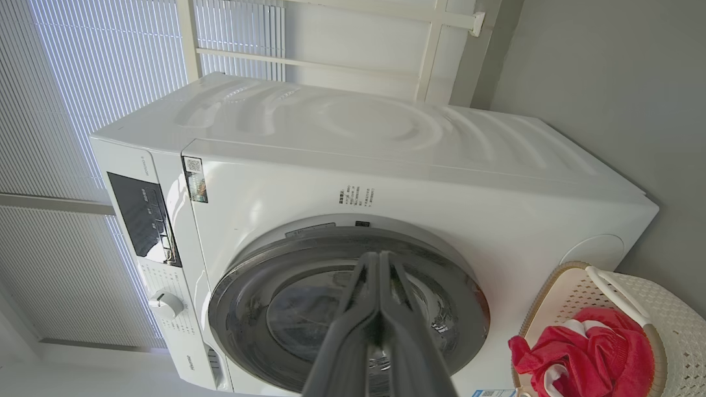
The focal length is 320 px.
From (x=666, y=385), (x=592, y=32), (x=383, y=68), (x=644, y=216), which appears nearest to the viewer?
(x=666, y=385)

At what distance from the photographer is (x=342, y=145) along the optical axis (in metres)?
0.488

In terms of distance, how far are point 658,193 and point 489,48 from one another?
0.714m

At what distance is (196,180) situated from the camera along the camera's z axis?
0.441 meters

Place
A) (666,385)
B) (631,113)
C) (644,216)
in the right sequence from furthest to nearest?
(631,113)
(644,216)
(666,385)

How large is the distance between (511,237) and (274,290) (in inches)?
14.58

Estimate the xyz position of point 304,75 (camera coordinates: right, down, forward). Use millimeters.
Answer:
(-183, -457, 1219)

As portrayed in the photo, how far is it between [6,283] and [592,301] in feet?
8.530

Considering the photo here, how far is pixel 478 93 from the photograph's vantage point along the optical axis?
1.066 meters

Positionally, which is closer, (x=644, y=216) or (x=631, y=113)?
(x=644, y=216)

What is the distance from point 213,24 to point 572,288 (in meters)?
1.297

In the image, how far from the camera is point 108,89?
1253 mm

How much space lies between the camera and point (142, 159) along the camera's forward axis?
17.09 inches

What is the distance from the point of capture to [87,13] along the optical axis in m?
1.128

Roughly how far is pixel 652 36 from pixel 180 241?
811 millimetres

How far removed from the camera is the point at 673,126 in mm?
433

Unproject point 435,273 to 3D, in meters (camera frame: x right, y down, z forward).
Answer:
(0.116, 0.106, 0.446)

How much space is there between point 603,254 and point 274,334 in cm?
56.5

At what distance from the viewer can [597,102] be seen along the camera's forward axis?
0.597 metres

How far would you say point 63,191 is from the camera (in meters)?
1.465

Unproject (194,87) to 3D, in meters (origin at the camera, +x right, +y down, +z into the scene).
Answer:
(-0.315, -0.220, 0.656)

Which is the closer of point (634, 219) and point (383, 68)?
point (634, 219)
